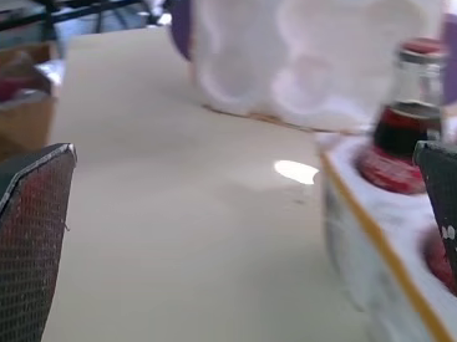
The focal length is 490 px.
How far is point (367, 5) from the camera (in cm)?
46.7
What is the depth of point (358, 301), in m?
0.34
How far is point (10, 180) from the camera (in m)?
0.07
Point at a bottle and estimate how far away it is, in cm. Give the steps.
Pixel: (411, 120)
Edge pixels: (386, 189), (434, 40)
Apparent span = √((434 − 386)² + (189 − 40)²) = 157 px
Physical span ≈ 9.8 cm
Depth = focal length × physical span ÷ apparent span = 490 × 9.8 ÷ 157 = 30.6 cm
